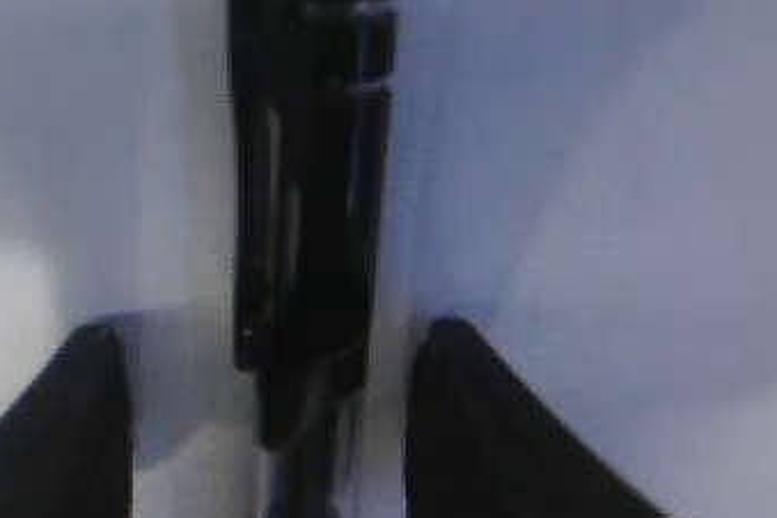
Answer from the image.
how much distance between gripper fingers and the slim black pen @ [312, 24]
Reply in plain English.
Approximately 39 mm.
